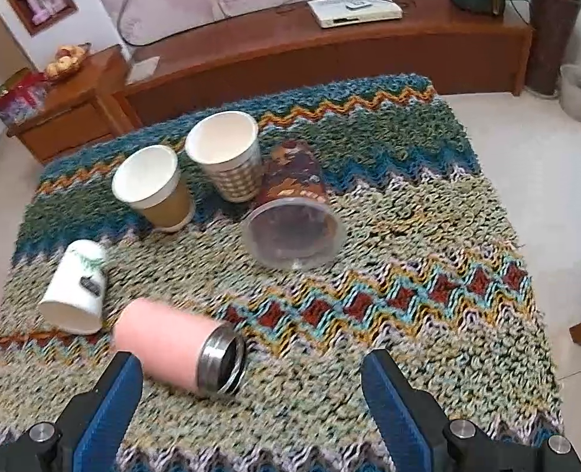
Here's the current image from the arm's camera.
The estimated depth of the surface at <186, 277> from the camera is 0.366 metres.
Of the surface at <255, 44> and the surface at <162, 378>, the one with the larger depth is the surface at <255, 44>.
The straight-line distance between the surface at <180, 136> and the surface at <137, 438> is 0.401 metres.
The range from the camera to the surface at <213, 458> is 0.264 metres.
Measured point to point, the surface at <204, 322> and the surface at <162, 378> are 0.062 metres apart.
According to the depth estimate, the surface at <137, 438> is 0.279 metres from the camera.
